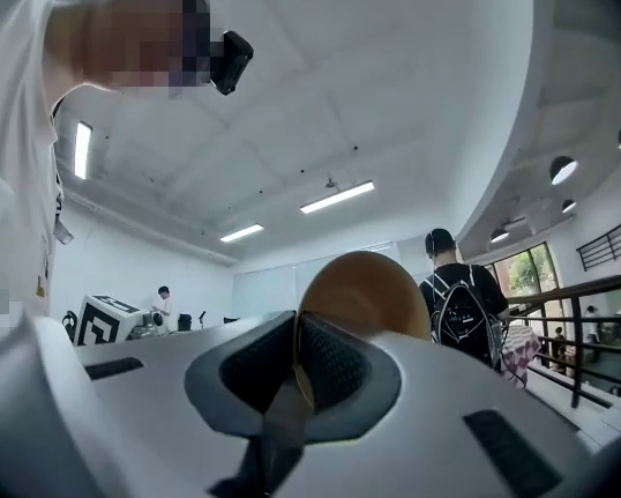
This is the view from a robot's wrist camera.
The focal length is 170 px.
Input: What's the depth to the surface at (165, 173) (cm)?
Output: Maybe 279.7 centimeters.
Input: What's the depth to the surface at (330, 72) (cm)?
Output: Maybe 158.2 centimeters.
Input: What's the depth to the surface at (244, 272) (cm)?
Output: Maybe 503.8 centimeters.
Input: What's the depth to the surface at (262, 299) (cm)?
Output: Maybe 439.4 centimeters.
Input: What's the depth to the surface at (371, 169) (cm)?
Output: Maybe 307.5 centimeters.
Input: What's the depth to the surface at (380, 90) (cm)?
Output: Maybe 179.1 centimeters.
